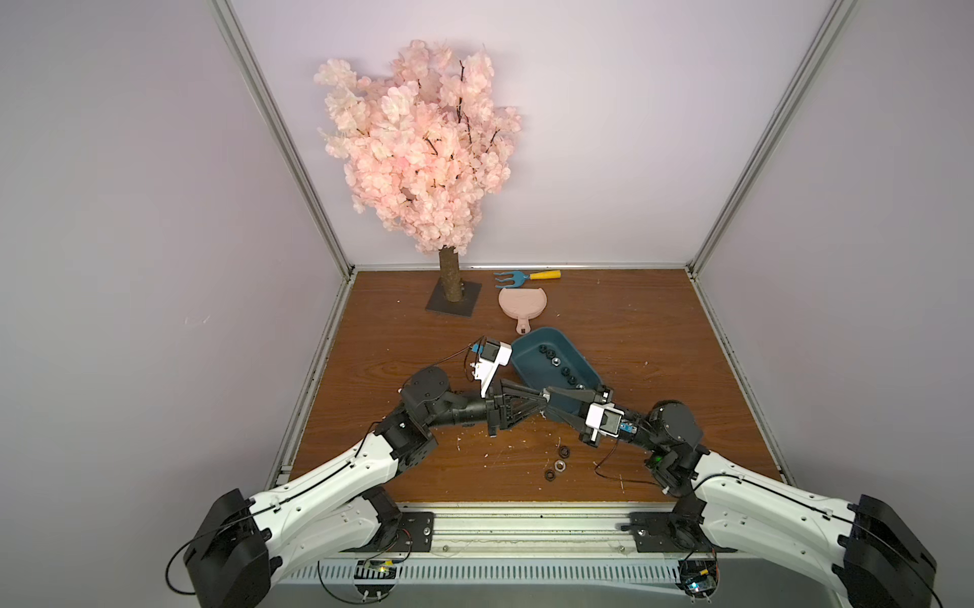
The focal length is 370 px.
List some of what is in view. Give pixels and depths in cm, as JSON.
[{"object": "teal plastic storage box", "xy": [543, 354], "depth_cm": 101.5}, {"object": "pink toy dustpan", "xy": [522, 305], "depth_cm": 113.3}, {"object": "blue yellow toy rake", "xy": [517, 279], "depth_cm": 118.4}, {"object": "aluminium front rail", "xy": [464, 531], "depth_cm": 76.7}]
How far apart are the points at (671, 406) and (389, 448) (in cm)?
43.0
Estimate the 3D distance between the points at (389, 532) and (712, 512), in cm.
56.5
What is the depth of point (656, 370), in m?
0.991
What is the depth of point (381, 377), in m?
0.994
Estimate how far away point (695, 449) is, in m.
0.535
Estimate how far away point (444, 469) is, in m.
0.834
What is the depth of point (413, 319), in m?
1.116
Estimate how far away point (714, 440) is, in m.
0.873
